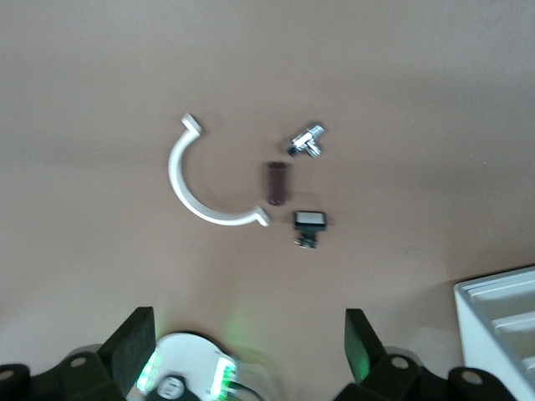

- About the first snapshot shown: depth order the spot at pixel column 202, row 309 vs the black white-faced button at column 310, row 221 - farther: spot at pixel column 202, row 309
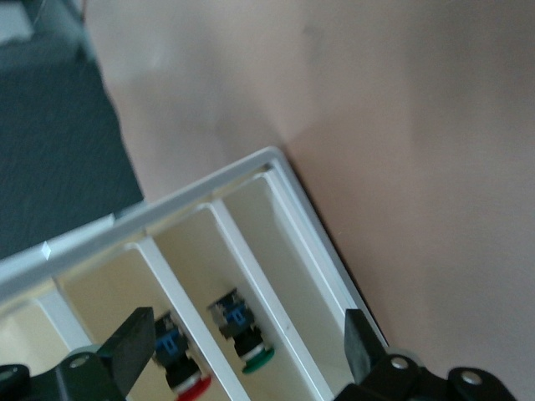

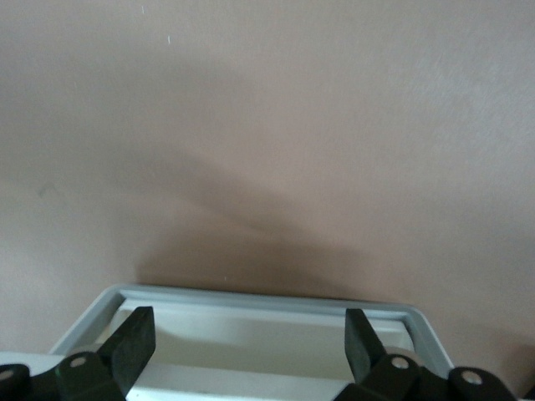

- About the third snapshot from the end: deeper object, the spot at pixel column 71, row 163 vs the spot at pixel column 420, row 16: spot at pixel column 71, row 163
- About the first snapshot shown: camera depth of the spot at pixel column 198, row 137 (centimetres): 47.6
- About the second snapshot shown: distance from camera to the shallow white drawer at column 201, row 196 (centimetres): 26.4
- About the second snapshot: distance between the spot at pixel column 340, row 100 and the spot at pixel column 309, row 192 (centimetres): 10.1
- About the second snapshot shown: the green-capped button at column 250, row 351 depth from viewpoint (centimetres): 32.1
